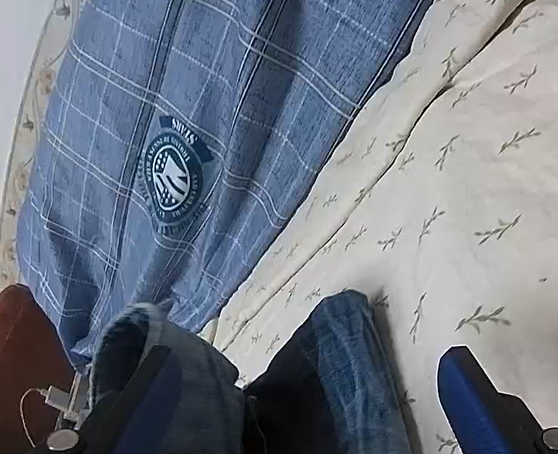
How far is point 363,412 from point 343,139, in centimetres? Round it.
30

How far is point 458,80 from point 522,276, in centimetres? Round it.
17

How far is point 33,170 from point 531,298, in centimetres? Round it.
82

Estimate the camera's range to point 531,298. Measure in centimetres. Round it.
16

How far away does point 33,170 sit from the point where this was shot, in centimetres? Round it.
73

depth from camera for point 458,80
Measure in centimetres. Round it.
28

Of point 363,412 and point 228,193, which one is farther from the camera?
point 228,193

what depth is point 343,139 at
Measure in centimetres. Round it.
45

